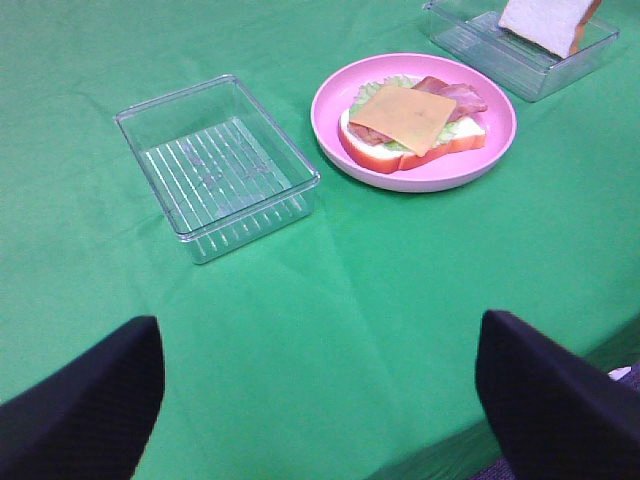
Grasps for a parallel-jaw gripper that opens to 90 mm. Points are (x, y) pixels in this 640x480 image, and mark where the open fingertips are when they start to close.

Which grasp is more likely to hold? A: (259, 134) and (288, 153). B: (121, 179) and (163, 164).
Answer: B

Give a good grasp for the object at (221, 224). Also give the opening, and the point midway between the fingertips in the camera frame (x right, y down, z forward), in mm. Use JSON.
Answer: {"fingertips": [[253, 151], [292, 136]], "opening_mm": 44, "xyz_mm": [-46, -76, 505]}

